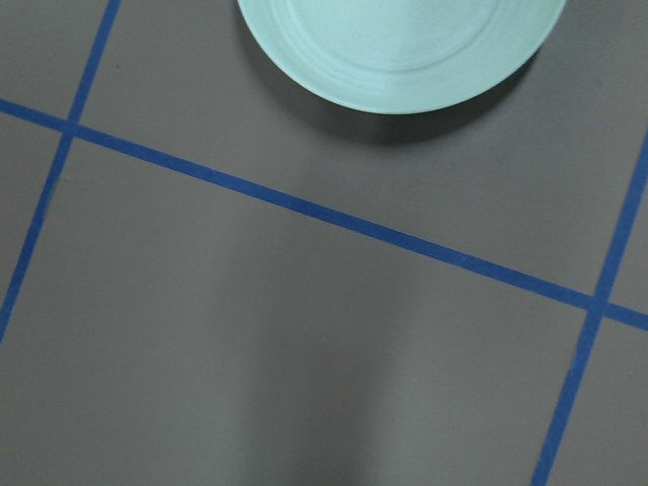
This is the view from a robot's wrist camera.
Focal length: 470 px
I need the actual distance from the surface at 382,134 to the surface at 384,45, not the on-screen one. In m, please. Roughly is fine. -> 0.06 m
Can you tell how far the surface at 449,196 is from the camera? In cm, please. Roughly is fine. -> 33 cm
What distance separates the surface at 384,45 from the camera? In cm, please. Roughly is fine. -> 33 cm
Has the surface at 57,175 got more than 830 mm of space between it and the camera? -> No
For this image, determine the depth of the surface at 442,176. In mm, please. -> 331 mm
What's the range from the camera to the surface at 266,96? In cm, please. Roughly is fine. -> 35 cm
